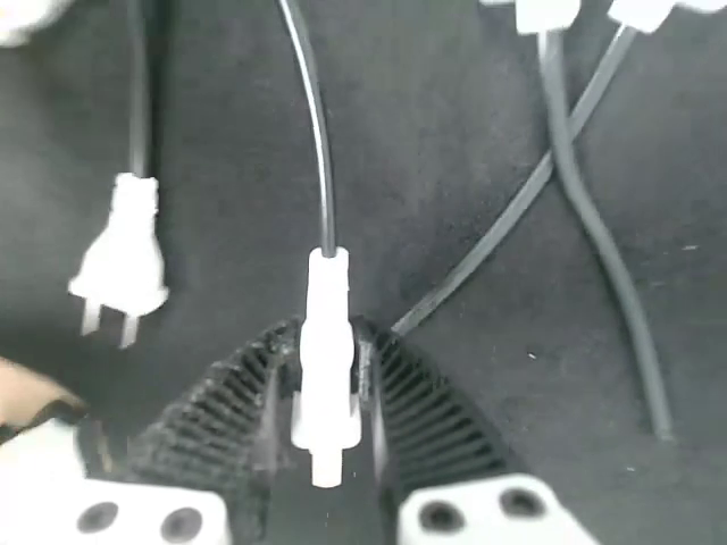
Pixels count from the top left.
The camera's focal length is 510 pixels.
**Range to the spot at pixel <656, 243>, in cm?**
14.9 centimeters

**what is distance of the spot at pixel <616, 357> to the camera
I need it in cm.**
16.5 centimeters

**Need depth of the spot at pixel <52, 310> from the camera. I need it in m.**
0.170 meters

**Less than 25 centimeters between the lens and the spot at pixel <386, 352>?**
yep

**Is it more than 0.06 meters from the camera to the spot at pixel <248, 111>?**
yep

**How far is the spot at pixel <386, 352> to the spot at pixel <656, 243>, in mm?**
90 millimeters

